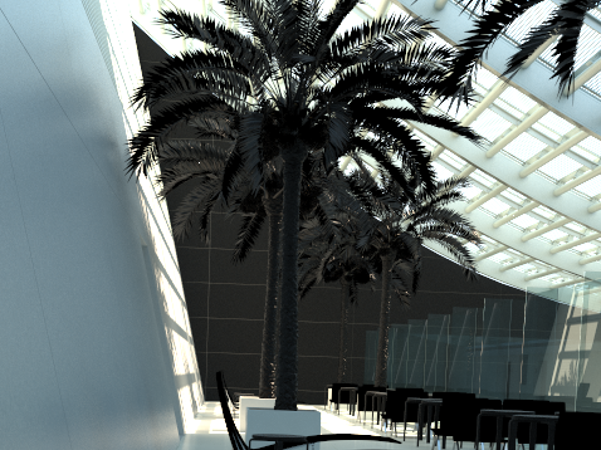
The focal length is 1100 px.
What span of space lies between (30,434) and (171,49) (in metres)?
36.4

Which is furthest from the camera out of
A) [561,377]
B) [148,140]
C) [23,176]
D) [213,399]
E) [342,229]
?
[213,399]

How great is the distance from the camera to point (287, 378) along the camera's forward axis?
15162 millimetres

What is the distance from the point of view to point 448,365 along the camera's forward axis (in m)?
26.0

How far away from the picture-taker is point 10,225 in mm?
5467

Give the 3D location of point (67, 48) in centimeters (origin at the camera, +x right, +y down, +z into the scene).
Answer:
(-221, -161, 1106)

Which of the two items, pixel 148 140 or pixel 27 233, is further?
pixel 148 140

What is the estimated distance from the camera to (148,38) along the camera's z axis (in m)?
40.8

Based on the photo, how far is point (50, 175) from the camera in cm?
756

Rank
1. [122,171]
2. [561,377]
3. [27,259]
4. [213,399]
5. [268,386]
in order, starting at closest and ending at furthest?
[27,259] < [122,171] < [561,377] < [268,386] < [213,399]

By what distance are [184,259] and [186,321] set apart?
477cm

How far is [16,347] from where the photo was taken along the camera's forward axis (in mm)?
4874

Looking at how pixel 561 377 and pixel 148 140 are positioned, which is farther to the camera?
pixel 561 377

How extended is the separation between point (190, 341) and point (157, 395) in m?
21.7

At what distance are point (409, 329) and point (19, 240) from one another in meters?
24.0

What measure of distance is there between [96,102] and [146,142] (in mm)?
1530

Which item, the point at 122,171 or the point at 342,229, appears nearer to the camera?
the point at 122,171

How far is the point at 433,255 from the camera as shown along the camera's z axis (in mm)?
40611

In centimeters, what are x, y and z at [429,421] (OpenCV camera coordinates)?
(229, 339, 1921)

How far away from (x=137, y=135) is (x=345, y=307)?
2256cm

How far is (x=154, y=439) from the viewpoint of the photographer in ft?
38.3

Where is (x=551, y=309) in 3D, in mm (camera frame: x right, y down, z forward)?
(4014, 1344, 17881)

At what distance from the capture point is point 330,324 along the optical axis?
131 feet
